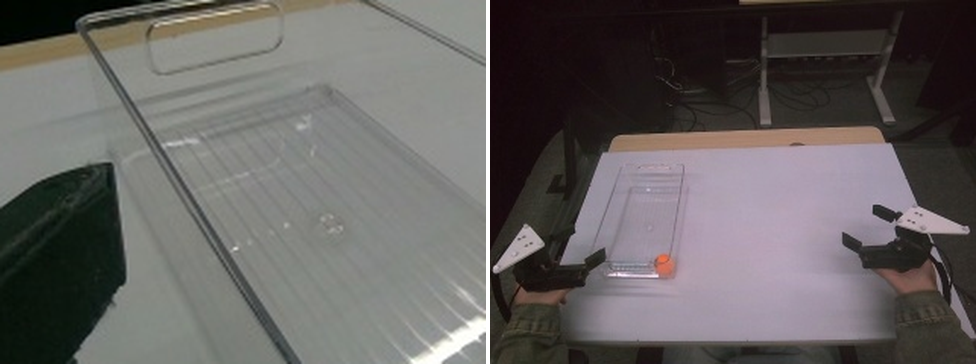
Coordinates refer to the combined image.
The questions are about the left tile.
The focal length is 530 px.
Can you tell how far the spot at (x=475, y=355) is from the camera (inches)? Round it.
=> 8 in
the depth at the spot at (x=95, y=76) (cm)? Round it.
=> 27 cm
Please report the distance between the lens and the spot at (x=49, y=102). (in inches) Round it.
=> 15 in
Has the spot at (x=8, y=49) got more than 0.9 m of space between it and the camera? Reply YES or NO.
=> NO
